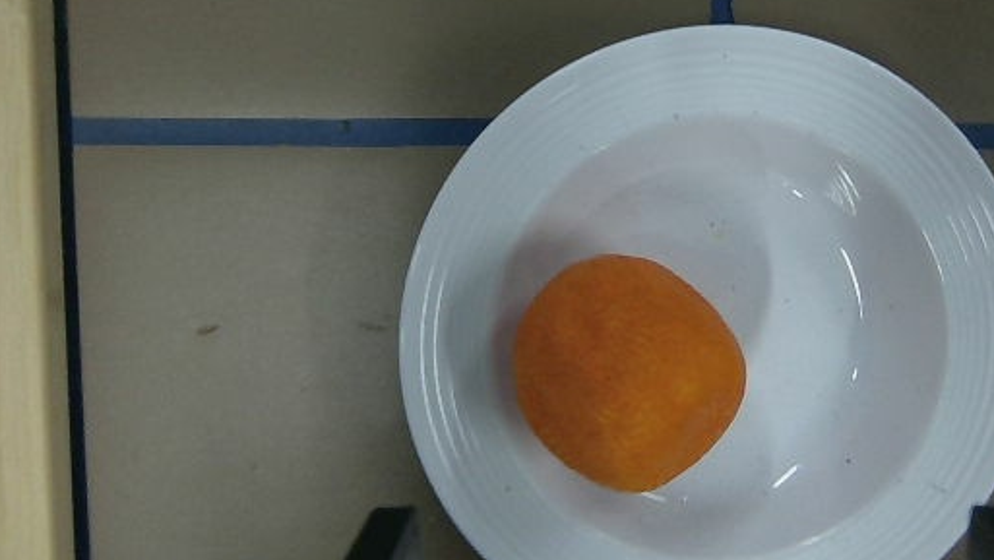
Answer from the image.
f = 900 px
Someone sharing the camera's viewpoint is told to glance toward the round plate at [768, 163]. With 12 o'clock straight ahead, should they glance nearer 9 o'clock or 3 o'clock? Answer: 3 o'clock
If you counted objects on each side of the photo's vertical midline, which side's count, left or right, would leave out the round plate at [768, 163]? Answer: Left
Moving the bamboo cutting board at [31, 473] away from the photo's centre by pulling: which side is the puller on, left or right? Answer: Left
